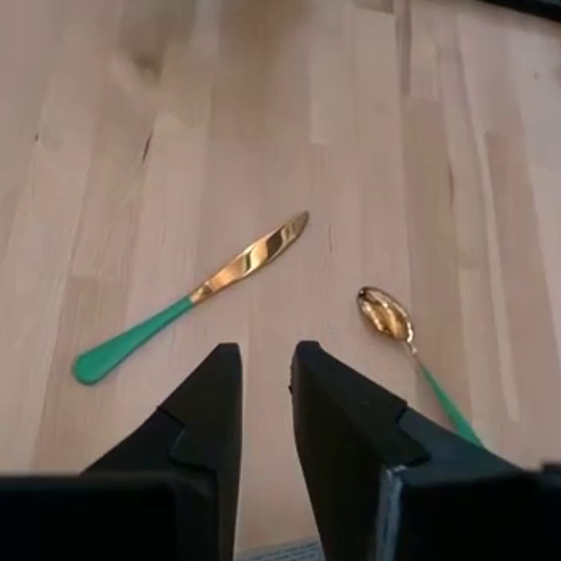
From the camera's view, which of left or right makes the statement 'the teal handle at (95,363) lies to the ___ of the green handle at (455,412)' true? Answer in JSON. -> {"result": "left"}
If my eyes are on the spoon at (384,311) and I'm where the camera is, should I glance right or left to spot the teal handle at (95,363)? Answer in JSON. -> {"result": "left"}
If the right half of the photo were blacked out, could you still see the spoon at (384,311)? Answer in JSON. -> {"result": "no"}
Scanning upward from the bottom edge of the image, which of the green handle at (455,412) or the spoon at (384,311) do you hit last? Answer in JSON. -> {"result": "the spoon"}
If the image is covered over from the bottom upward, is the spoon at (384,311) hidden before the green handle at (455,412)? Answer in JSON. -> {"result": "no"}
